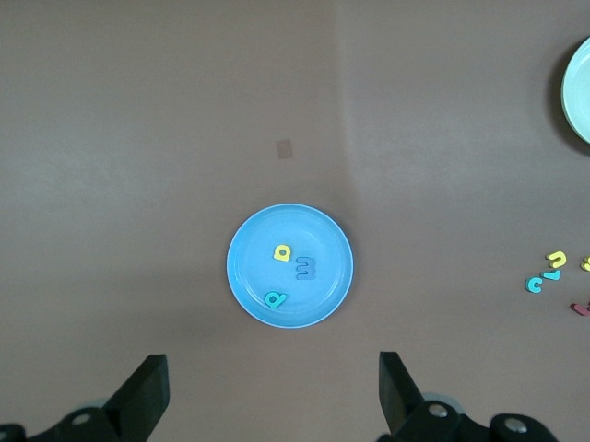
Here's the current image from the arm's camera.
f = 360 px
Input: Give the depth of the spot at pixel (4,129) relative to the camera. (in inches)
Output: ~22.8in
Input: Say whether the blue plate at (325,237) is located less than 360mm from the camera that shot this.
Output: nope
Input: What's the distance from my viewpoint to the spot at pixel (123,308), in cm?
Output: ~59.4cm
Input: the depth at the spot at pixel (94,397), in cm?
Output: ~60.4cm
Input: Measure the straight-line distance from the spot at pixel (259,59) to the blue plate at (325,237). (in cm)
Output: ~30.1cm
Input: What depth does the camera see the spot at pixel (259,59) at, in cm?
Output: ~56.4cm
